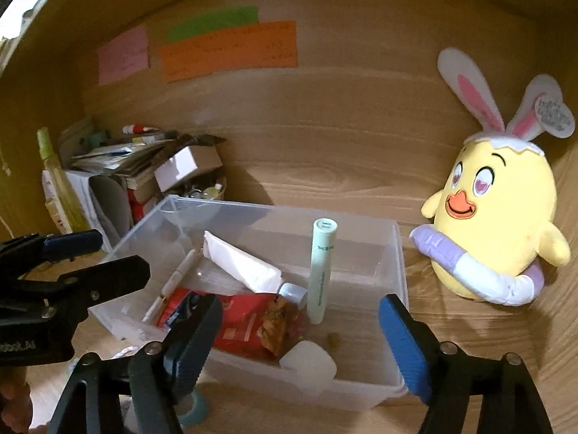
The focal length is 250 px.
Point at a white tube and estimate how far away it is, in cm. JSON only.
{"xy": [244, 268], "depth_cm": 25.4}
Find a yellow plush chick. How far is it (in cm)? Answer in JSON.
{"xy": [500, 218], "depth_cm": 15.8}
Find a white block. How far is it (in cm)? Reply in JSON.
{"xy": [312, 360], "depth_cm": 15.5}
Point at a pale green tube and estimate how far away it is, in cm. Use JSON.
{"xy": [321, 270], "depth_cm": 17.3}
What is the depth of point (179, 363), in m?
0.063
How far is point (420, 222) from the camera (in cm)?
33.1
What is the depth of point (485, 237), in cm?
16.8
